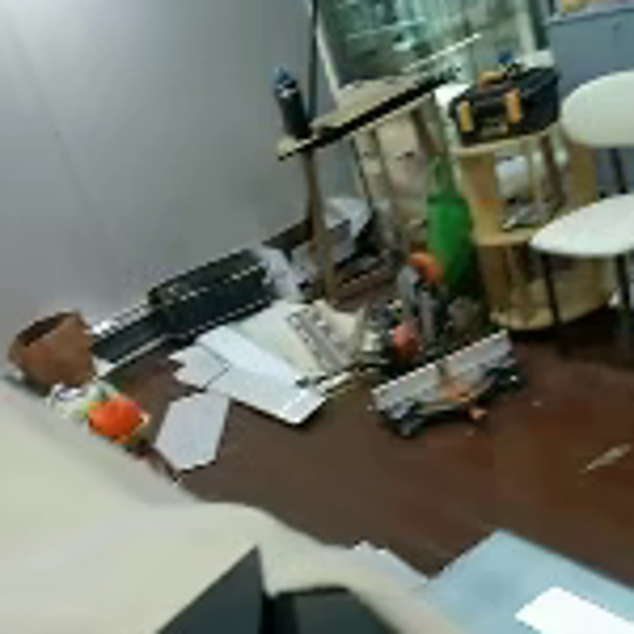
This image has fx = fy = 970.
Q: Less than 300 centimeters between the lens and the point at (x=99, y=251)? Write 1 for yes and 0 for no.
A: 0
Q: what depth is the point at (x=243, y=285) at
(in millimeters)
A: It's about 4362 millimeters away.
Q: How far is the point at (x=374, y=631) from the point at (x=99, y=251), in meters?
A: It comes to 3.734 meters.
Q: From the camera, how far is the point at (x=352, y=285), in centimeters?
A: It's 452.7 centimeters away.
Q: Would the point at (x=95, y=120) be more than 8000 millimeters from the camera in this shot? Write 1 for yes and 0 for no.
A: 0
